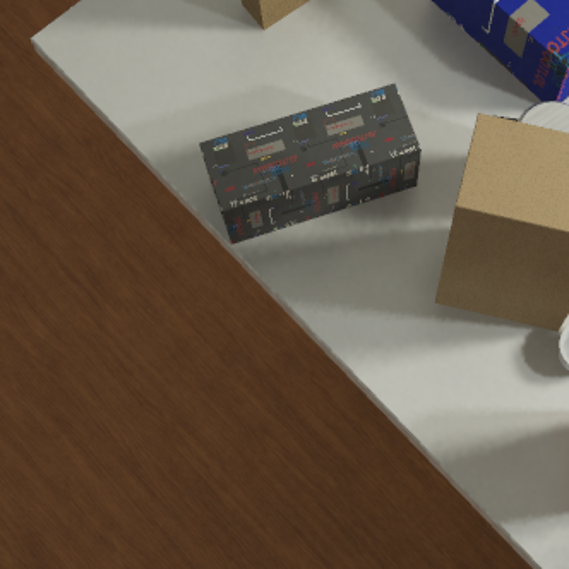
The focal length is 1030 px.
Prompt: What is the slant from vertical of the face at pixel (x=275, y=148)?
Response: Around 90°

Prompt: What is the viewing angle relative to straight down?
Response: Around 21°

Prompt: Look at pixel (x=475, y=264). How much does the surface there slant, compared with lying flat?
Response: Around 90°

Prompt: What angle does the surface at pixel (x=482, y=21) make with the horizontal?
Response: Around 90°

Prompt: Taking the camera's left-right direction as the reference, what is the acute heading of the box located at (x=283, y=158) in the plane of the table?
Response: Around 18°

